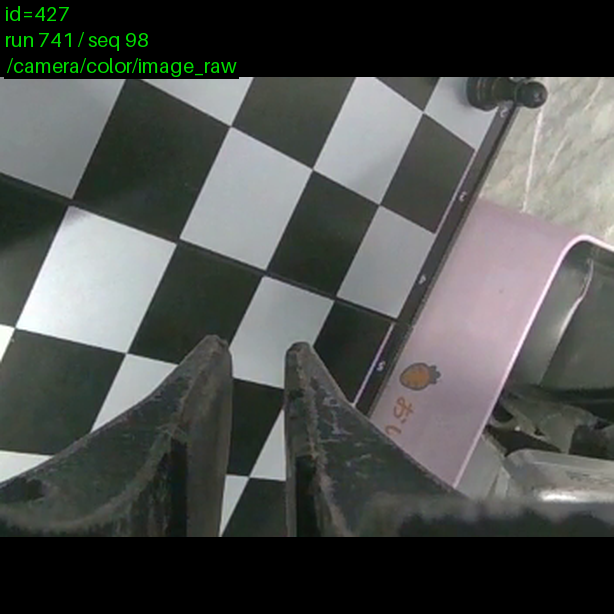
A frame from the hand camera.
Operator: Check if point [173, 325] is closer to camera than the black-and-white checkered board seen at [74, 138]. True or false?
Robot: False
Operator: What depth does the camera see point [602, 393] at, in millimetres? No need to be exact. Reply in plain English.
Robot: From the viewpoint of this photo, point [602, 393] is 313 millimetres away.
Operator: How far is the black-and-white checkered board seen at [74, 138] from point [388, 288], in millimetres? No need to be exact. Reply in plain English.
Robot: The distance of the black-and-white checkered board seen at [74, 138] from point [388, 288] is about 121 millimetres.
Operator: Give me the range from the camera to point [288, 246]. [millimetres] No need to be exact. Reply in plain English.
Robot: The distance from the camera to point [288, 246] comes out to 217 millimetres.
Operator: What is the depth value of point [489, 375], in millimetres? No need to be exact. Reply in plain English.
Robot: Point [489, 375] has a depth from the camera of 256 millimetres.
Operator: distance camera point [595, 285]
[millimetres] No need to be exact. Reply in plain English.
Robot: The z-distance from the camera to point [595, 285] is 350 millimetres.
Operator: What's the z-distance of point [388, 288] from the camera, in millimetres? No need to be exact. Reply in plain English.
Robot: Relative to the camera, point [388, 288] sits at a depth of 251 millimetres.
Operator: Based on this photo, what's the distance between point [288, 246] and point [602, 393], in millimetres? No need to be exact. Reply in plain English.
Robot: The estimated distance from point [602, 393] to point [288, 246] is 167 millimetres.
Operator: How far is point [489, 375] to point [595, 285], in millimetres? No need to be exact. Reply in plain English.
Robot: Taking depth into account, point [489, 375] and point [595, 285] are 123 millimetres apart.
